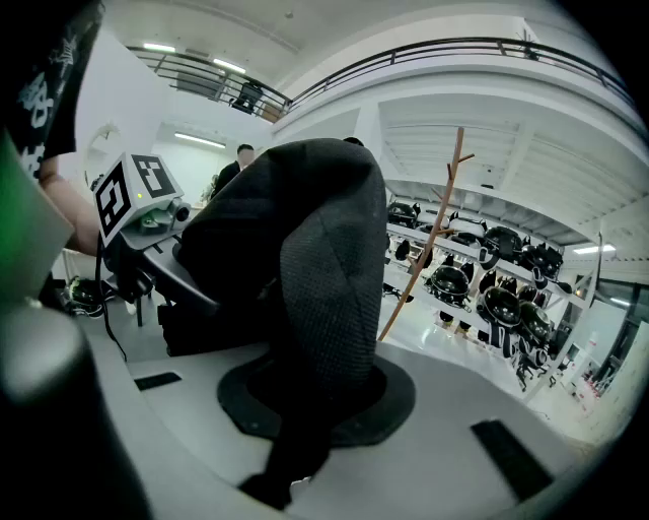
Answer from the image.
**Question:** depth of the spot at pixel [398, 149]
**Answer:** approx. 2.29 metres

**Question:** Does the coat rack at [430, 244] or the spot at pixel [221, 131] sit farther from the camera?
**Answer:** the spot at pixel [221, 131]

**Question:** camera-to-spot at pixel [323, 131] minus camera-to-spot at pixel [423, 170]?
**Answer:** approx. -0.67 metres

